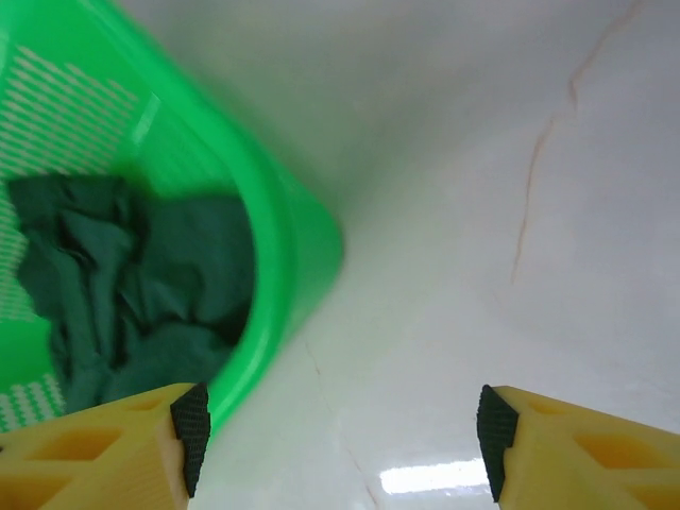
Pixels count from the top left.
### What's the distance from my viewpoint to point (387, 463)? No need to be exact.
About 226 mm

### Is it point (513, 481) or point (27, 23) that's closer to the camera?
Point (513, 481)

### Point (607, 48) is how far from the camera? No need to be exact.
About 162 mm

### Which one's further back, point (240, 40) or point (268, 318)?
Point (240, 40)

### In three-dimensional space, how far apart are point (513, 481) and point (240, 40)? No need to be exact.
About 272 mm

